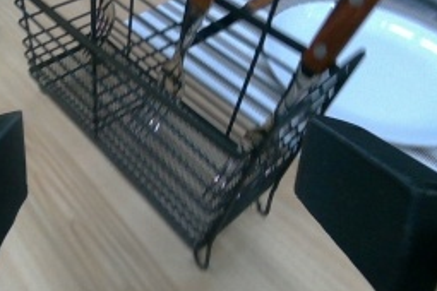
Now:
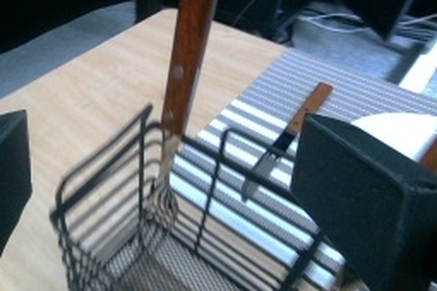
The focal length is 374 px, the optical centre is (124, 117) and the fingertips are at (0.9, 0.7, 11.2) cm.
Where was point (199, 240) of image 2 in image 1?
[128, 55]
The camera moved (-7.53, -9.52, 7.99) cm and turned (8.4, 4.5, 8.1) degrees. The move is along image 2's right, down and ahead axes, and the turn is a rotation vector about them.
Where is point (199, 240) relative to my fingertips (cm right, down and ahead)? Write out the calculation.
In image 1: (128, 55)
Lens distortion: small
Corrected for the turn = (128, 55) rotated by (-8.4, -4.5, -8.1) degrees = (94, 112)
Parallax in y = 112 - 240 = -128 px
Pixels from centre = 112 - 117 = -5 px
Depth = (focal length * move down - pixels from centre * move ahead) / parallax = (374 * (-9.52) - (-5) * 7.99) / (-128) = (-3560.48 - (-39.95)) / (-128) = -3520.53 / (-128) = 27.5 cm
Right of the camera = (x - centre x) * depth / focal length = (199 - 124) * 27.5 / 374 = 5.5 cm
Down from the camera = (y - centre y) * depth / focal length = (240 - 117) * 27.5 / 374 = 9.0 cm
From the fingertips = (right, down, depth) - fingertips = (5.5, 9.0, 27.5) - (0.9, 0.7, 11.2) = (4.6, 8.3, 16.3) cm
Between the fingers? no
